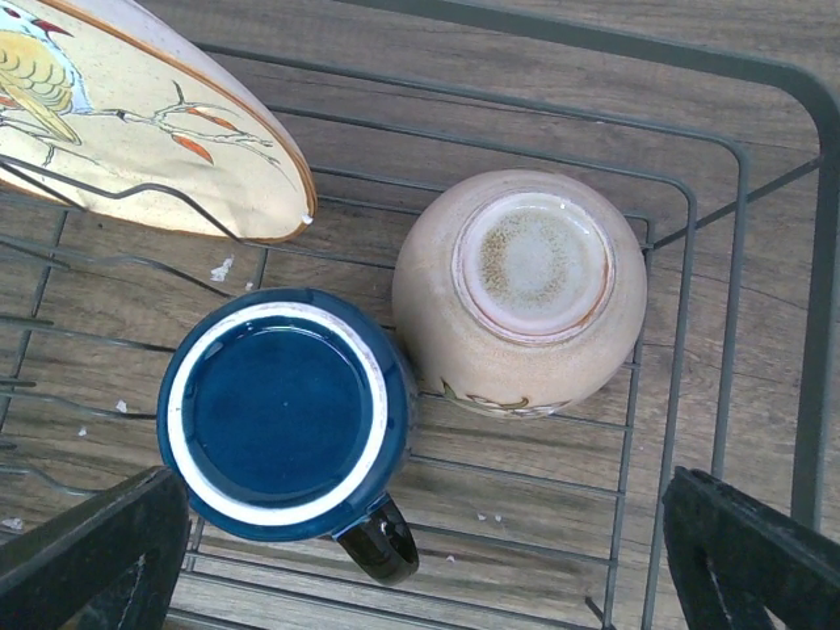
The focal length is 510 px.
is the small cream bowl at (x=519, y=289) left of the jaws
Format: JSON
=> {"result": false}
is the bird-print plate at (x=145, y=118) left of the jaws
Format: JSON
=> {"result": true}
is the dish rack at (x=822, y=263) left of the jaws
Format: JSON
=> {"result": false}
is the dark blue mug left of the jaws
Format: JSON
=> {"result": true}
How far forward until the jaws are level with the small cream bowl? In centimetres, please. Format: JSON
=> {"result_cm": 10.1}
